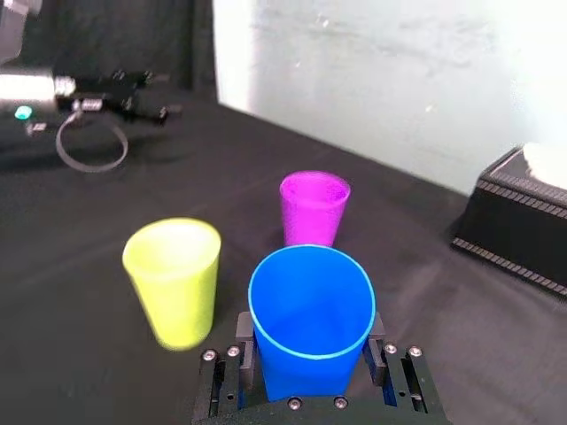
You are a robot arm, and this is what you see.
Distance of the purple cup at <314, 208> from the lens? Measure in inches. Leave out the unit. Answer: 11.8
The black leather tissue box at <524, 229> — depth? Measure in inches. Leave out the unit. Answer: 13.3
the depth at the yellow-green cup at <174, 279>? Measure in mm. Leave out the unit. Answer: 212
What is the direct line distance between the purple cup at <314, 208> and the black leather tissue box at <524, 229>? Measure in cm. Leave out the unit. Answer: 21.2
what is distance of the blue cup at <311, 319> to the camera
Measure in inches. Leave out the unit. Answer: 7.9
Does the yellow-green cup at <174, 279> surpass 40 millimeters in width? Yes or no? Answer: Yes.
